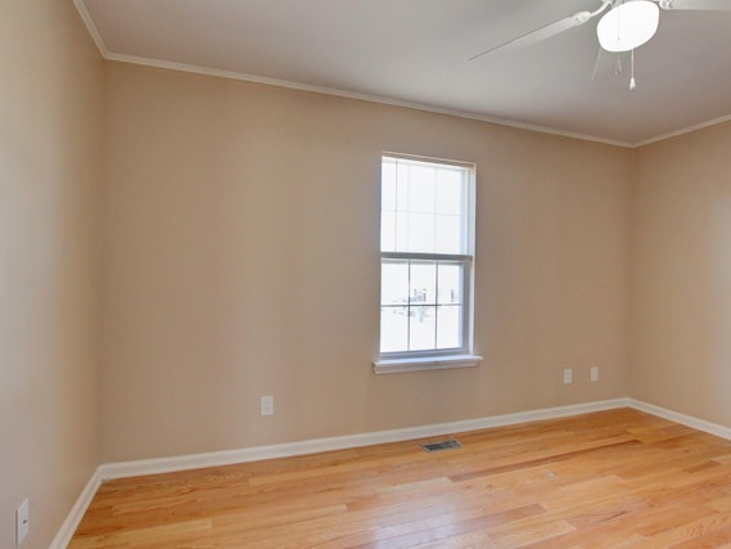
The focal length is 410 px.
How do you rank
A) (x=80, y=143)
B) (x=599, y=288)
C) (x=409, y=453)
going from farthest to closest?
1. (x=599, y=288)
2. (x=409, y=453)
3. (x=80, y=143)

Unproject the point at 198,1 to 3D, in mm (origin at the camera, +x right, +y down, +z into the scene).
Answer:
(-777, -1267, 1906)

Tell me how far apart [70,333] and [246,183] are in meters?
1.29

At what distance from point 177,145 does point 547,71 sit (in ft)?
7.57

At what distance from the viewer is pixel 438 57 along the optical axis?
7.78ft

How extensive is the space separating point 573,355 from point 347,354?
83.4 inches

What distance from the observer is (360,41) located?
87.2 inches

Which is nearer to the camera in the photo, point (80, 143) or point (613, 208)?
point (80, 143)

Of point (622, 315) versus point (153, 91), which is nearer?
point (153, 91)

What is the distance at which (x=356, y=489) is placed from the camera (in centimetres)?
236

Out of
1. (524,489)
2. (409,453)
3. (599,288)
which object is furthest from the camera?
(599,288)

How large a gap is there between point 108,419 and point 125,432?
4.8 inches

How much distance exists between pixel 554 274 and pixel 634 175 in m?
1.35

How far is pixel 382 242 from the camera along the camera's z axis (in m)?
3.02

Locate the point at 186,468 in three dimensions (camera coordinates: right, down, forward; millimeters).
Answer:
(-1101, 1195, 2525)

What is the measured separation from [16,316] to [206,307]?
117 cm

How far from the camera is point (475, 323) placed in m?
3.27

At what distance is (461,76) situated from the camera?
260cm

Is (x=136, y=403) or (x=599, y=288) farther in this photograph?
(x=599, y=288)

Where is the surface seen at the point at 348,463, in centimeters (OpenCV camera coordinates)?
(-11, 122, 267)

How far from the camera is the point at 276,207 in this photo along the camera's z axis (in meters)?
2.71

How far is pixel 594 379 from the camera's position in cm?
377

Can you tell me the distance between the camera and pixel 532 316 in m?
3.48
